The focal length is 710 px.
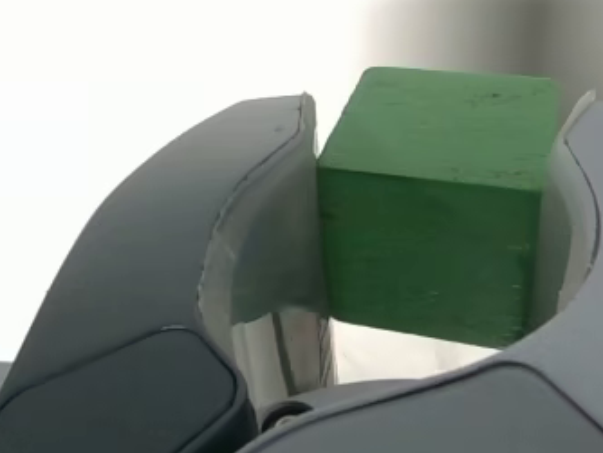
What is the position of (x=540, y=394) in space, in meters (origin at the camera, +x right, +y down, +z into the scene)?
(0.021, 0.014, 0.062)

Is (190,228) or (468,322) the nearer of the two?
(190,228)

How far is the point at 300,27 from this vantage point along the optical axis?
0.888 ft

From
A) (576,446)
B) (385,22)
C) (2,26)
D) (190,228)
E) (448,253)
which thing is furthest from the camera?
(2,26)

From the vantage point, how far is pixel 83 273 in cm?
8.5

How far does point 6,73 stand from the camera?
31.6 cm

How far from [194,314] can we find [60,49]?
258 millimetres

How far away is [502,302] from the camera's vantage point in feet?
0.394

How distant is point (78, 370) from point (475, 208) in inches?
2.55

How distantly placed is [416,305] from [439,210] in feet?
0.068

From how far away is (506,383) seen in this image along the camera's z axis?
6.3 cm

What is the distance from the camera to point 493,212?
0.110 meters

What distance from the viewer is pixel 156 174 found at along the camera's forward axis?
9.9 centimetres

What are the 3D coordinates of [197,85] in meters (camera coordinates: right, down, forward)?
(-0.044, -0.060, 0.297)

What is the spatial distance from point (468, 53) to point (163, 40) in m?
0.124

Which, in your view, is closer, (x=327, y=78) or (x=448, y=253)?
(x=448, y=253)

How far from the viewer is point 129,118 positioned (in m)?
0.315

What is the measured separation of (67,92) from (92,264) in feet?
0.822

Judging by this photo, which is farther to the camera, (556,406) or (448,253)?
(448,253)

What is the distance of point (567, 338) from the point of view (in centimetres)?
6.6

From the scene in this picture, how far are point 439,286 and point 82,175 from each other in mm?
258

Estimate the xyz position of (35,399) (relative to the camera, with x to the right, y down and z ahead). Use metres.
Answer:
(-0.026, 0.017, 0.072)

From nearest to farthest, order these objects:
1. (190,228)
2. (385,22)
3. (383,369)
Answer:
1. (190,228)
2. (385,22)
3. (383,369)
